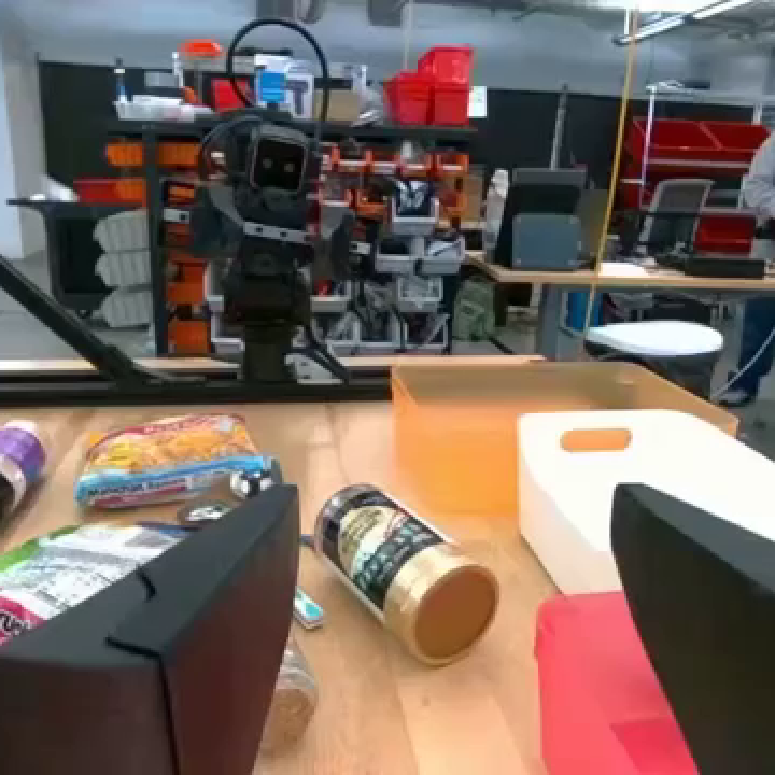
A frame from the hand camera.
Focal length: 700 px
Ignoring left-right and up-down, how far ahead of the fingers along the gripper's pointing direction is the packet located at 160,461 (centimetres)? 36
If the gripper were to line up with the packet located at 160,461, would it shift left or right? left
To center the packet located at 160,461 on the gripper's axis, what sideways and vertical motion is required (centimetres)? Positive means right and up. (-18, -17)
